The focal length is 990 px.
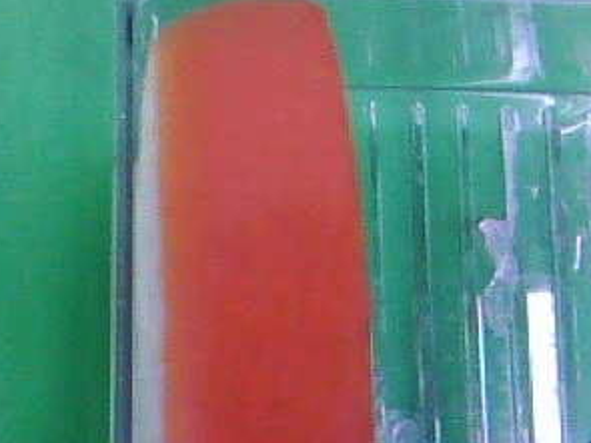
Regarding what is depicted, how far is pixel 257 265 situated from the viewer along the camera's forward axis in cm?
8.9

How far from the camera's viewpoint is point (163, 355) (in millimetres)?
90

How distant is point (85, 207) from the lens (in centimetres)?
21.9

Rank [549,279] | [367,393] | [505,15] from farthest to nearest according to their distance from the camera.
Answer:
[549,279] → [505,15] → [367,393]

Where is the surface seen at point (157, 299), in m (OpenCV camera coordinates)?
(-0.013, 0.007, 0.091)

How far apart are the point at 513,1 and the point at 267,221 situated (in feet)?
0.425

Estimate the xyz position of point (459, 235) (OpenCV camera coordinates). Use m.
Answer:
(0.038, 0.003, 0.237)

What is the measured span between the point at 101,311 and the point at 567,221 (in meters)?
0.112

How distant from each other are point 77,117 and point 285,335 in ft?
0.484

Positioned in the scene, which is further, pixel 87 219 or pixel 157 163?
pixel 87 219

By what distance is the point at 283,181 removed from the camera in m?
0.091

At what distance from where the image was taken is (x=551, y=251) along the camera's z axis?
0.242 m

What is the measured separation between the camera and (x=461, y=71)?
0.787ft

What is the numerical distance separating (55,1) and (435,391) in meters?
0.125

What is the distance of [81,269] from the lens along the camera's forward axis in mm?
216

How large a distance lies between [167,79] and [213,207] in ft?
0.060

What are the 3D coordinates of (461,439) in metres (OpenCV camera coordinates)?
(0.037, 0.050, 0.228)

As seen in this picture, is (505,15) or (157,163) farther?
(505,15)

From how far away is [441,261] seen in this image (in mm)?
235

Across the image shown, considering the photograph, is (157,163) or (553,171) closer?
(157,163)

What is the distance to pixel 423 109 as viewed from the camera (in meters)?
0.241

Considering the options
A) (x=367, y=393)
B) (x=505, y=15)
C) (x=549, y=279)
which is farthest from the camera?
(x=549, y=279)
